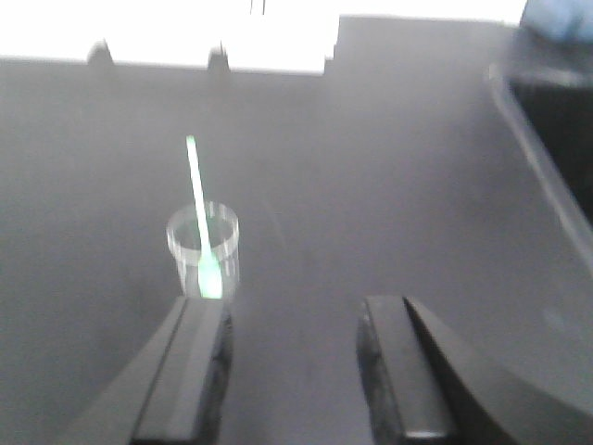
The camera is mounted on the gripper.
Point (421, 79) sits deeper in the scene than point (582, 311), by 10.2 in.
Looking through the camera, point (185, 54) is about 24.0 in away.
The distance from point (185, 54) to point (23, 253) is 13.6 in.
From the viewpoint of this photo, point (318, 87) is 23.1 in away.
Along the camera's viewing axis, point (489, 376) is 3.1 in out.
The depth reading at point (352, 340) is 13.0 in.
